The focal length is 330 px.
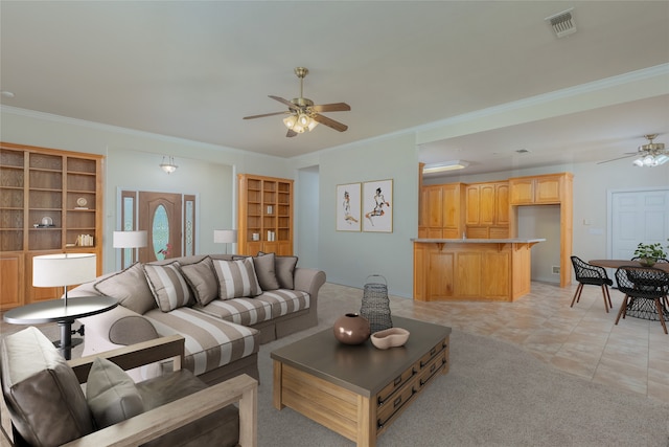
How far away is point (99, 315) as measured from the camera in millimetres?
2299

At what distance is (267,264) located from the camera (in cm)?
387

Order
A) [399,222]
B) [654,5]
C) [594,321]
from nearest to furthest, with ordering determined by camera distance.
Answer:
[654,5] < [594,321] < [399,222]

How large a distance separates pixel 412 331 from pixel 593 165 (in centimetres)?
653

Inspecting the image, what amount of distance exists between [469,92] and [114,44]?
370cm

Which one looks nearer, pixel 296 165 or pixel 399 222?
pixel 399 222

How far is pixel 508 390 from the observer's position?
2459 mm

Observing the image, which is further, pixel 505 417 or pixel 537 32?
pixel 537 32

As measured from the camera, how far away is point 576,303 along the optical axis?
17.0ft

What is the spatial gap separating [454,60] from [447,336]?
2545 millimetres

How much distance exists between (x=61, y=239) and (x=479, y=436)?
597cm

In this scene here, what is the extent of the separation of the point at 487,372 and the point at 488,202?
5.95m

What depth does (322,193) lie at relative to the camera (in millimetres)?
6980

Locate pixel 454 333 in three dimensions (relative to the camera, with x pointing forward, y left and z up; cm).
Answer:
(368, -135, -124)

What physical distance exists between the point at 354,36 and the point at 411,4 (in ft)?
1.79

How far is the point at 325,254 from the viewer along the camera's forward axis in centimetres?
689

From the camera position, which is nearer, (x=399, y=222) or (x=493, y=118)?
(x=493, y=118)

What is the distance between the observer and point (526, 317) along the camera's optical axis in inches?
171

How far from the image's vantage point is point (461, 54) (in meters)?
3.04

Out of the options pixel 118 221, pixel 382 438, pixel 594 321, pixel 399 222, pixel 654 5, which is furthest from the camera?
pixel 118 221

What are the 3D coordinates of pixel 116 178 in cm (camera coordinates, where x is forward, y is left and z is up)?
(673, 451, 93)

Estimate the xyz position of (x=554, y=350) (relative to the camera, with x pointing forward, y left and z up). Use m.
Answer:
(3.25, -2.20, -1.26)

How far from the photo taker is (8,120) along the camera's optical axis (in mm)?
4465
